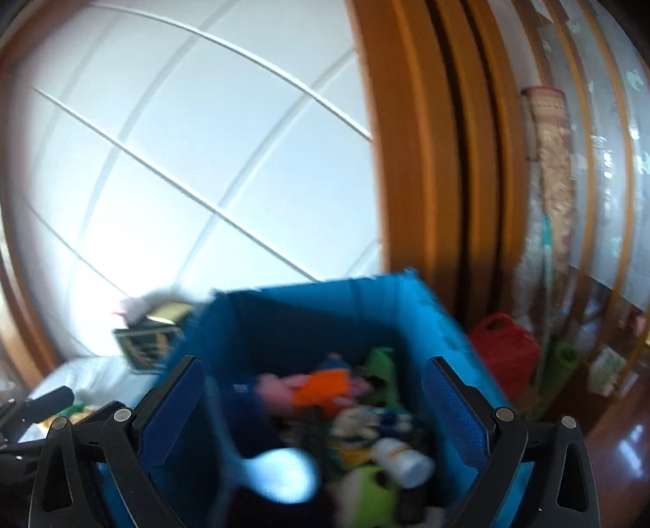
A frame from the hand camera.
the point at (299, 158) farther than the point at (291, 455) by	49.4 cm
which farther the point at (118, 273) vs the point at (249, 393)	the point at (118, 273)
camera range to the point at (498, 122)	56.0 cm
distance camera to the point at (245, 72)	56.3 cm
range the point at (291, 455) to the point at (345, 472)	16.4 cm
the point at (345, 472) depth estimate	26.9 cm
